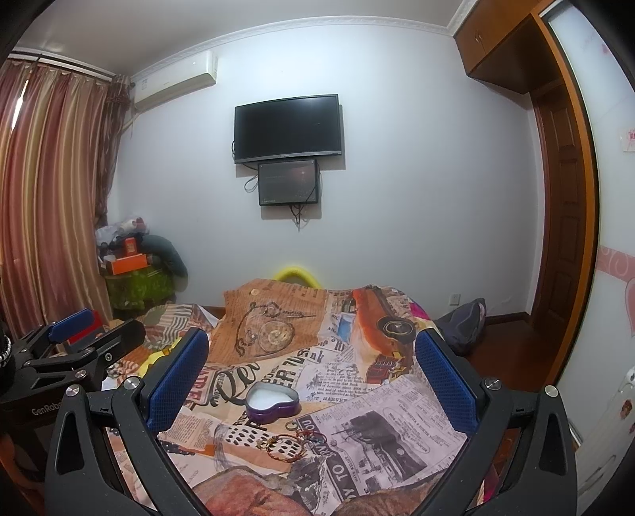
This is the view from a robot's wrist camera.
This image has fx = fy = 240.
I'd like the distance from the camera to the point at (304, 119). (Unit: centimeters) 140.4 cm
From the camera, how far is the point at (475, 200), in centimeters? 144.1 cm
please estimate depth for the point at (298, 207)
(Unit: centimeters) 161.7 cm
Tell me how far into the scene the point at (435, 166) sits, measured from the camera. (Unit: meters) 1.435 m
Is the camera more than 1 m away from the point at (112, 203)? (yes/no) yes
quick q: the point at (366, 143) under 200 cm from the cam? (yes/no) yes
